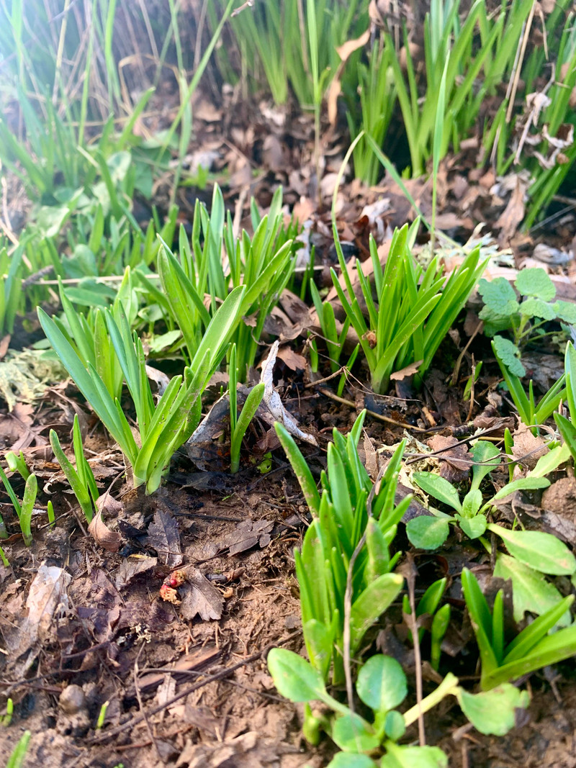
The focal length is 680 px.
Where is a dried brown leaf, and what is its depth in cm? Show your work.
Location: (165, 539)
Opposite edges: (158, 510), (173, 568)
Size in pixels = sqrt((173 - 158)**2 + (568 - 510)**2) = 60 px
Actual size ~ 3.5 cm
Depth = focal length * actual size / size in pixels = 680 * 3.5 / 60 = 39.7 cm
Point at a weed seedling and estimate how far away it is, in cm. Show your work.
Location: (78, 473)
Opposite edges: (75, 414), (91, 522)
Size in pixels = sqrt((91 - 75)**2 + (522 - 414)**2) = 109 px
Actual size ~ 6.2 cm
Depth = focal length * actual size / size in pixels = 680 * 6.2 / 109 = 38.7 cm
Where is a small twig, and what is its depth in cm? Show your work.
Location: (191, 689)
Opposite edges: (91, 743), (300, 631)
Size in pixels = sqrt((300 - 91)**2 + (743 - 631)**2) = 237 px
Actual size ~ 11.9 cm
Depth = focal length * actual size / size in pixels = 680 * 11.9 / 237 = 34.1 cm
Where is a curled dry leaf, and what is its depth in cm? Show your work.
Location: (276, 401)
Opposite edges: (263, 361), (304, 442)
Size in pixels = sqrt((304 - 263)**2 + (442 - 361)**2) = 91 px
Actual size ~ 5.8 cm
Depth = focal length * actual size / size in pixels = 680 * 5.8 / 91 = 43.3 cm
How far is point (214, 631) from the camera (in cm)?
36.8
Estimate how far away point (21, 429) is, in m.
0.47
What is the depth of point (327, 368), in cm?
50.5
